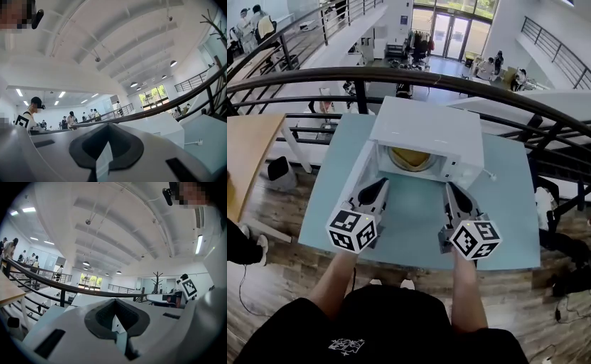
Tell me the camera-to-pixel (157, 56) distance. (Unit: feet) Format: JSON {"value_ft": 12.9}
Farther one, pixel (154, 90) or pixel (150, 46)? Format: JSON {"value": "pixel (154, 90)"}
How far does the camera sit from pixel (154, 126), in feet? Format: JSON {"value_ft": 0.8}
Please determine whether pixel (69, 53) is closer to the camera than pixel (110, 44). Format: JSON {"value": true}
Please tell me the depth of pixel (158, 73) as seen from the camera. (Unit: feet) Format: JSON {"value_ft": 17.7}
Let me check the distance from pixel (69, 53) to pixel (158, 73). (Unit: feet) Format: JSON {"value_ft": 23.6}
